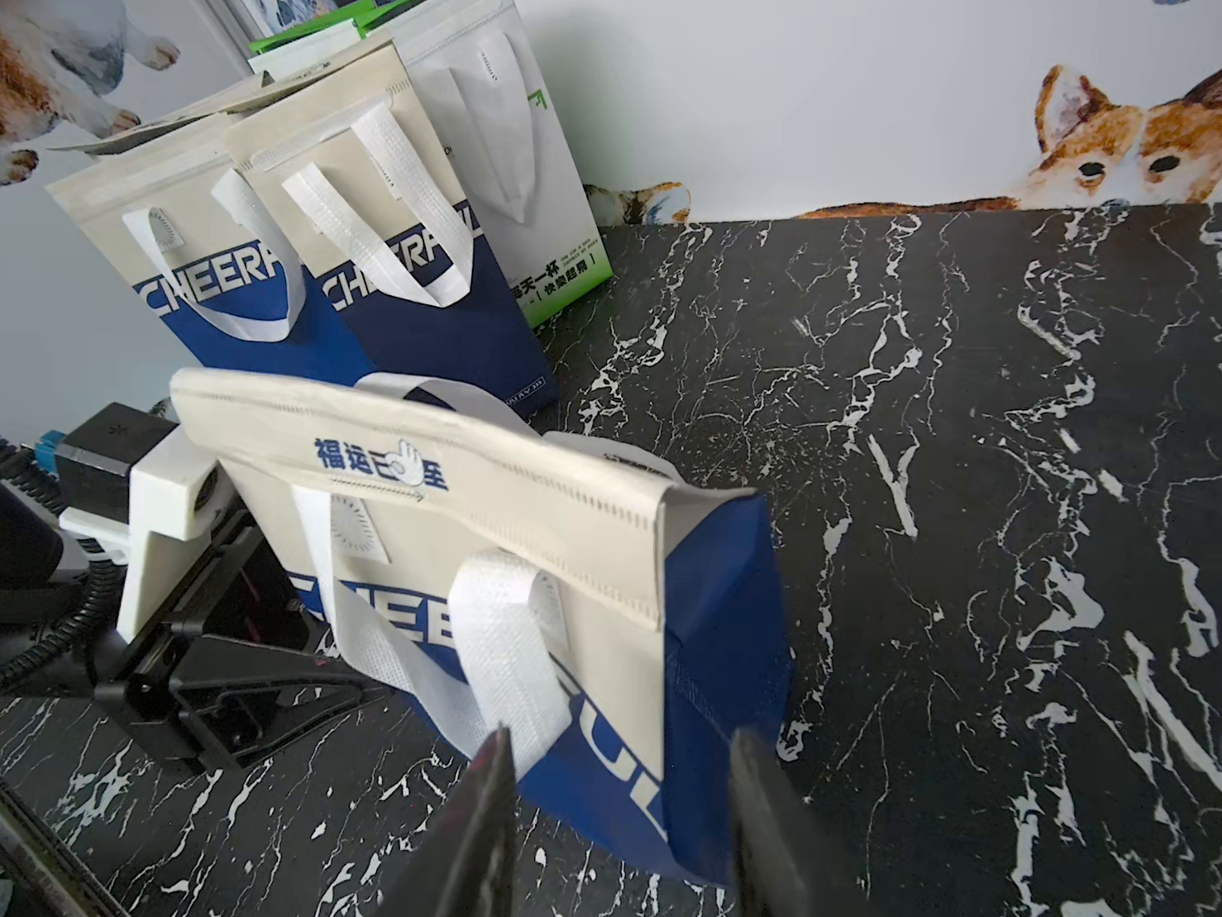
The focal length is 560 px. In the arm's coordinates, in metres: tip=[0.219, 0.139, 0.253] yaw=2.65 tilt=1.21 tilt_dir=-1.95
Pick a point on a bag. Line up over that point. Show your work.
Bag: at (523, 575)
Where the gripper would land: (775, 896)
Offset right in the picture ≈ -0.027 m
Offset up in the picture ≈ 0.039 m
Picture right, in the arm's axes = (cos(yaw), sin(yaw)) = (cos(2.65), sin(2.65)) = (-0.882, 0.472)
Picture up, in the arm's axes = (-sin(yaw), cos(yaw)) = (-0.472, -0.882)
Move = offset right * picture right + offset up * picture up = -0.027 * (-0.882, 0.472) + 0.039 * (-0.472, -0.882) = (0.005, -0.047) m
Goal = tip + move = (0.219, 0.139) + (0.005, -0.047) = (0.224, 0.092) m
Distance to move = sqrt(0.005^2 + (-0.047)^2) = 0.047 m
Lined up before moving (within 0.02 m)? 0.047 >= 0.02, so no
